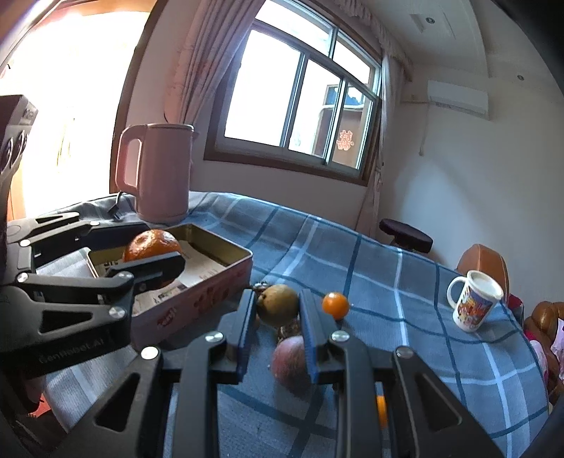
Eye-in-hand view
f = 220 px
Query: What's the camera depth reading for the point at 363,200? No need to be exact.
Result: Somewhere near 238 centimetres.
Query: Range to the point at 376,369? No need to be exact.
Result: 6 centimetres or so.
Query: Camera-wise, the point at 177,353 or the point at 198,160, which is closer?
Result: Going with the point at 177,353.
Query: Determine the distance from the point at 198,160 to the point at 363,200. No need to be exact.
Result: roughly 195 centimetres
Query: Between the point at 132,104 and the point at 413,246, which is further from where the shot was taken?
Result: The point at 413,246, I'd say.
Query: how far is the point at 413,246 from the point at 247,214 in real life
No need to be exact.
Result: About 188 centimetres apart.
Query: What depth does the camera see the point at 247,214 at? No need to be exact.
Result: 51 centimetres.
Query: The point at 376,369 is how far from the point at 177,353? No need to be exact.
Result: Approximately 8 centimetres.
